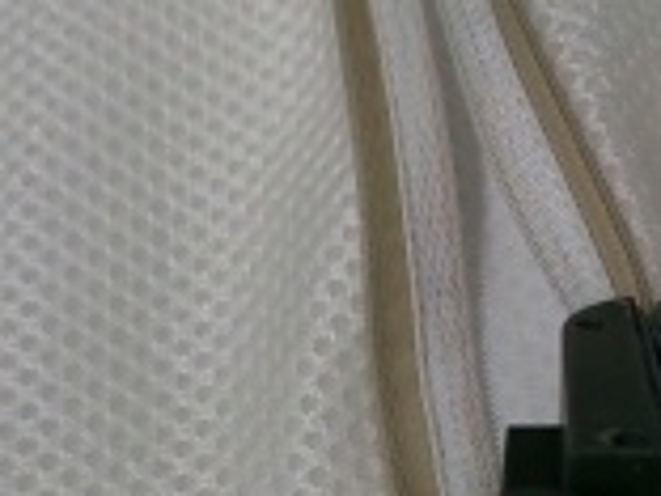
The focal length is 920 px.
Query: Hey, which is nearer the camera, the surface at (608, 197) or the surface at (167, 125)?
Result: The surface at (608, 197).
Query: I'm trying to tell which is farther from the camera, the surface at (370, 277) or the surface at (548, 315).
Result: The surface at (370, 277).
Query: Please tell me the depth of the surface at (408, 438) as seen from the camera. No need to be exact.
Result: Around 11 centimetres.
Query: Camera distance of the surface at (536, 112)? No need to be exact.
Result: Around 13 centimetres.
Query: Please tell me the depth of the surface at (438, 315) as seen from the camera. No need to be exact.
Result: Around 12 centimetres.
